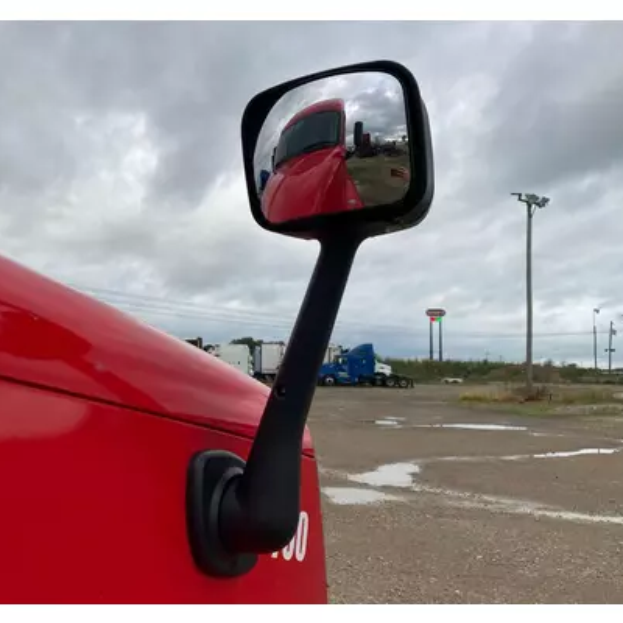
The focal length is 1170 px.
From the lens, the mirror glass is about 1.4 m away.
Taking depth into account, the black mirror housing at x=366, y=215 and the mirror glass at x=334, y=148 are 0.1 m apart.
Along the camera's viewing axis, the black mirror housing is 1.5 m out.
The z-distance from the camera to the spot at pixel x=3, y=390 is 1.3 m.
Between the mirror support arm and the spot at pixel x=17, y=471, the one that comes first in depth is the spot at pixel x=17, y=471.
The estimated depth of the black side mirror from the camera is 1.5 m.
The distance from the camera to the spot at pixel x=292, y=373 comes out to 1.5 m.
From where the picture was taken, the spot at pixel x=410, y=123 is about 1.5 m away.
